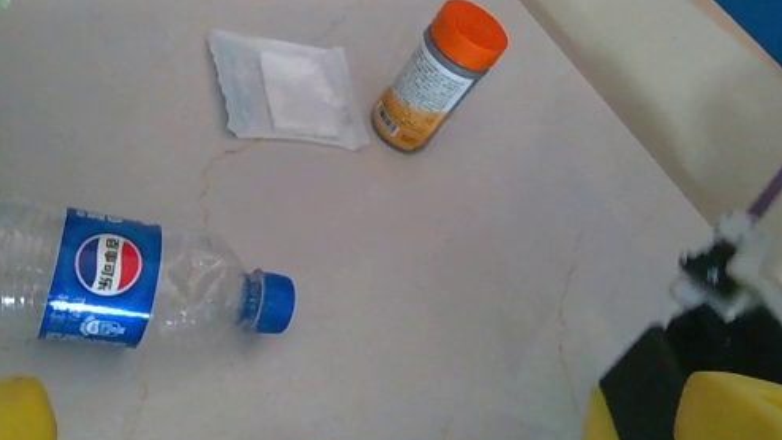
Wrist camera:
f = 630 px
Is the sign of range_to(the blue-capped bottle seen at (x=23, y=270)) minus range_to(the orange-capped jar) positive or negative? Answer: Negative
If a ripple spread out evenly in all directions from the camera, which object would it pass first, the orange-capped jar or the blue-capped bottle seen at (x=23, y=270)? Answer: The blue-capped bottle
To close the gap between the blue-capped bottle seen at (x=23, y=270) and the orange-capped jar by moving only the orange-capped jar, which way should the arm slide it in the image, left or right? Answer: Left
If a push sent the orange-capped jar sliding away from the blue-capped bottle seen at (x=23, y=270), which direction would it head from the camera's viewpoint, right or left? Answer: Right
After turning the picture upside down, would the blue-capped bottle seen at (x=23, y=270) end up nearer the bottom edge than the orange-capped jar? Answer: No
